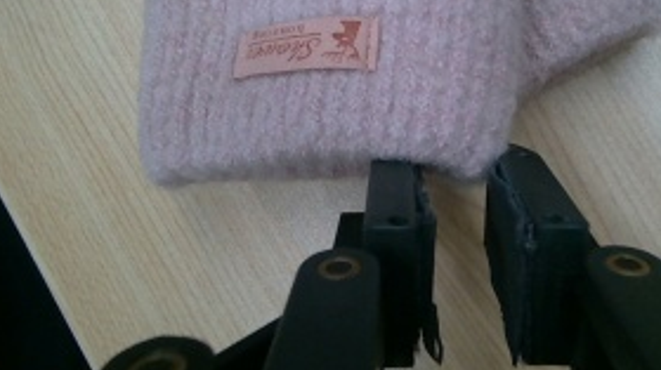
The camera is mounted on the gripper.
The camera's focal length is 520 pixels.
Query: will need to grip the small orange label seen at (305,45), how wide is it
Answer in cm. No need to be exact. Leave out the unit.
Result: 1
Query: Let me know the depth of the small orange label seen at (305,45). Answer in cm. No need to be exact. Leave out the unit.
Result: 10
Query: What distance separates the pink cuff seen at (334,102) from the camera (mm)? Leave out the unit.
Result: 97
